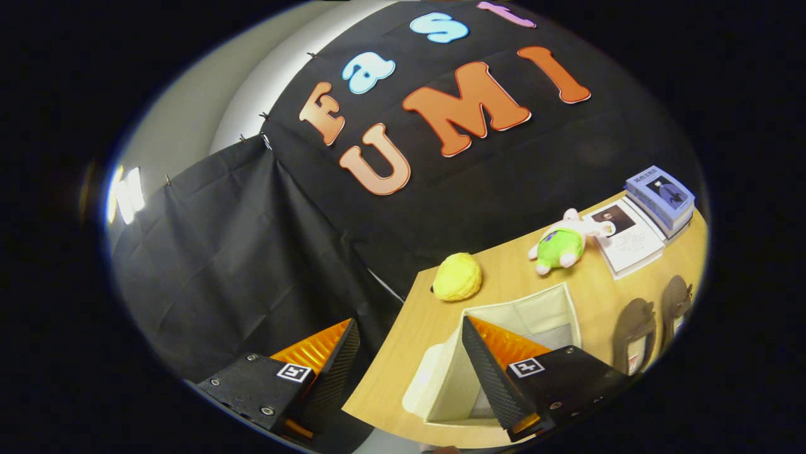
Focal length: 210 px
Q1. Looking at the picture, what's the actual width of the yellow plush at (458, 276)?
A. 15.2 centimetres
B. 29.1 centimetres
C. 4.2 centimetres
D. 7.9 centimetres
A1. A. 15.2 centimetres

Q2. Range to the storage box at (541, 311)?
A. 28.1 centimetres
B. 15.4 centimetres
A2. A. 28.1 centimetres

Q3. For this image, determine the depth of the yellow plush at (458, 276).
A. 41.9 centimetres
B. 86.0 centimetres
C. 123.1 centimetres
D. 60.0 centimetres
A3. D. 60.0 centimetres

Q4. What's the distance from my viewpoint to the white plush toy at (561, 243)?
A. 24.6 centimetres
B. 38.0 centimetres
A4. B. 38.0 centimetres

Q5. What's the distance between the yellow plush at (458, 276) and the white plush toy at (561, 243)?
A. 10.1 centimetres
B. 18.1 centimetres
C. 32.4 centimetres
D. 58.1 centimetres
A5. C. 32.4 centimetres

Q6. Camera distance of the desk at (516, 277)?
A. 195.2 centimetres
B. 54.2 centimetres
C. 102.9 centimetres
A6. B. 54.2 centimetres

